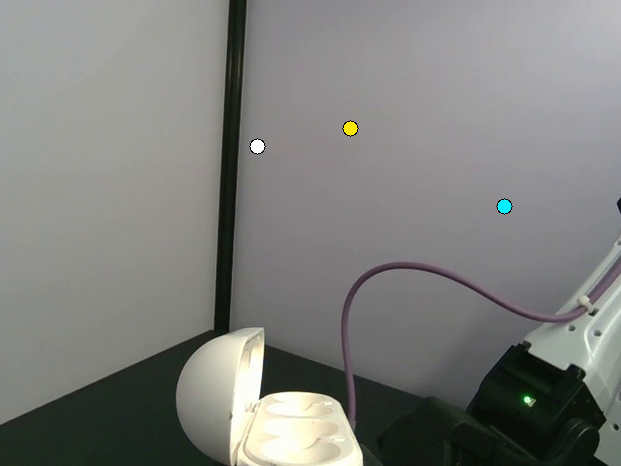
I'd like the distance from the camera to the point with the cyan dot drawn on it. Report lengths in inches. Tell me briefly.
29.5 inches, roughly.

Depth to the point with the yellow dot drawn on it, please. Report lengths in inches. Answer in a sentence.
The depth is 34.0 inches.

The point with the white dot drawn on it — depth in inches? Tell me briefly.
38.3 inches.

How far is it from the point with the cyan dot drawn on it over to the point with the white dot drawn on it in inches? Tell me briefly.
Around 21.1 inches.

